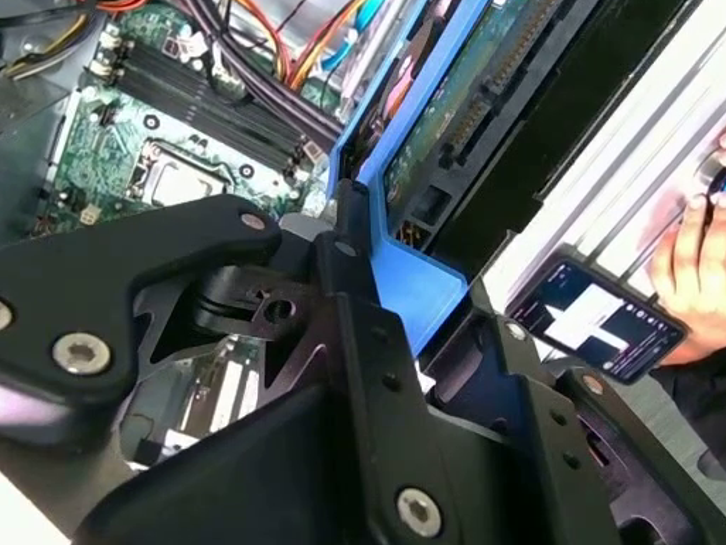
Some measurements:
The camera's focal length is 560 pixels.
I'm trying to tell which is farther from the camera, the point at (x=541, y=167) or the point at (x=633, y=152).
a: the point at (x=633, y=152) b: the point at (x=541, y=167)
a
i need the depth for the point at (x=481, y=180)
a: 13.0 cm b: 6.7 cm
a
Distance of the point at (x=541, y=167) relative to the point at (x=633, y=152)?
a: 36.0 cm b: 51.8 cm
a
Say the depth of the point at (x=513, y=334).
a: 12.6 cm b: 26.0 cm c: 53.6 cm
a
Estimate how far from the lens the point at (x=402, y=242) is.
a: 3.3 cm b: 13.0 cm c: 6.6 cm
b
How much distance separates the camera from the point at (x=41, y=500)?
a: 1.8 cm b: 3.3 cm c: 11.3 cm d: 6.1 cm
d
